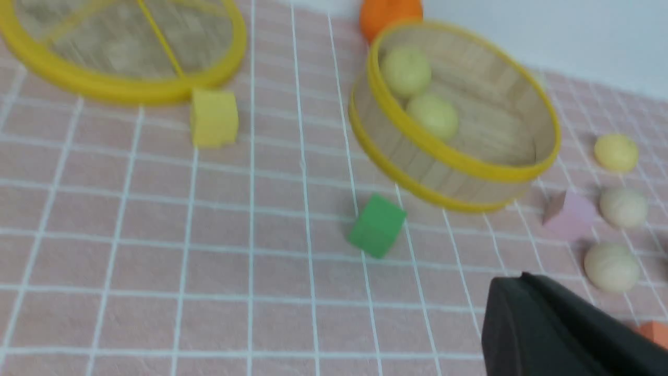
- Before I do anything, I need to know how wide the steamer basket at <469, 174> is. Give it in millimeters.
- 200 mm
